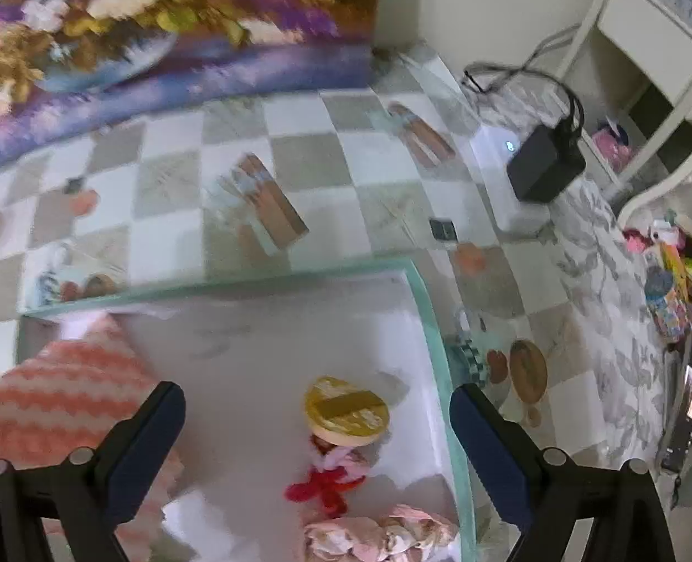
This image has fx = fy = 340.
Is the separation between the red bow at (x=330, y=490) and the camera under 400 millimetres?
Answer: yes
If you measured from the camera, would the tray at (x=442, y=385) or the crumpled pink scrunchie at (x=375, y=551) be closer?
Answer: Going with the crumpled pink scrunchie.
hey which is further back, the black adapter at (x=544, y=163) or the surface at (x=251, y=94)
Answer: That would be the surface at (x=251, y=94).
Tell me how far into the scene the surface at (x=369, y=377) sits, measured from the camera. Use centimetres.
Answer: It's about 21 centimetres away.
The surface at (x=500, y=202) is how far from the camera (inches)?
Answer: 11 inches.
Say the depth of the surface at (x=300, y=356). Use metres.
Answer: It's roughly 0.21 metres from the lens.
